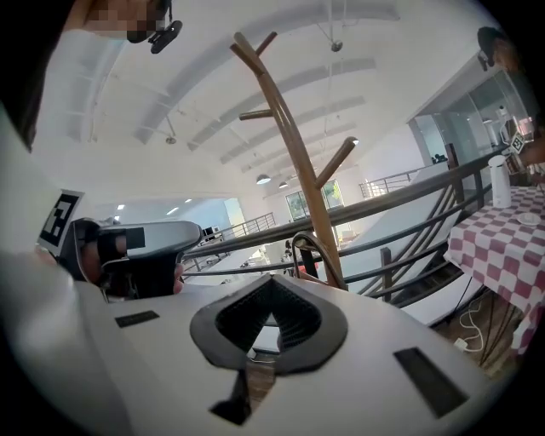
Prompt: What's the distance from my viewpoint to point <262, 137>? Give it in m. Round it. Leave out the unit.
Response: 3.9

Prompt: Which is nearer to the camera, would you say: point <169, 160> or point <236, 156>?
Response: point <169, 160>

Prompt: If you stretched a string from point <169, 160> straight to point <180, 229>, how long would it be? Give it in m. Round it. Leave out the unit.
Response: 4.2

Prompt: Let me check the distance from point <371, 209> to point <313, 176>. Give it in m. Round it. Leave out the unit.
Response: 0.5

